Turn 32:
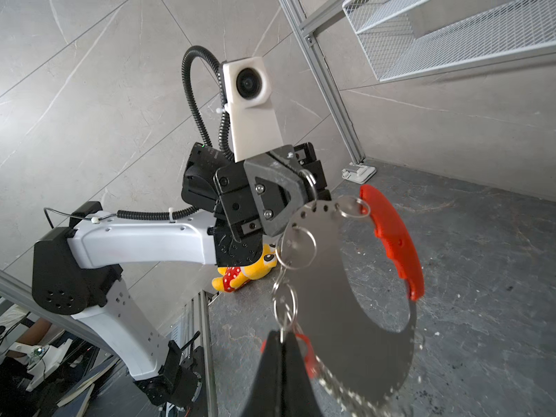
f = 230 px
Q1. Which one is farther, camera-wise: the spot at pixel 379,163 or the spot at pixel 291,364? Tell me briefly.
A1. The spot at pixel 379,163 is further.

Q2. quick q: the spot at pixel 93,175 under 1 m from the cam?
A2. yes

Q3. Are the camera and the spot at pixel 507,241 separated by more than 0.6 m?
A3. no

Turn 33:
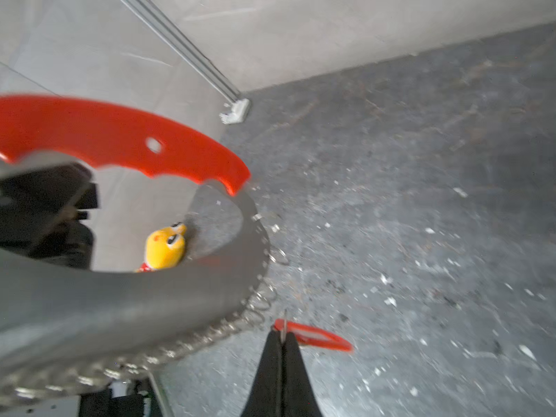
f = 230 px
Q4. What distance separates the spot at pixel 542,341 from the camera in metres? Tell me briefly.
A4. I'd say 0.188 m.

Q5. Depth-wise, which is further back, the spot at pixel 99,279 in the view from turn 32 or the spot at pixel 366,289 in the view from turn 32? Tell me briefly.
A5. It would be the spot at pixel 366,289 in the view from turn 32.

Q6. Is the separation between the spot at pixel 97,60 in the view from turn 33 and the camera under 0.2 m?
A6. no

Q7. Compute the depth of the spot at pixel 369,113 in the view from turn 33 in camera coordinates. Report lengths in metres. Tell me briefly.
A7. Around 0.386 m.

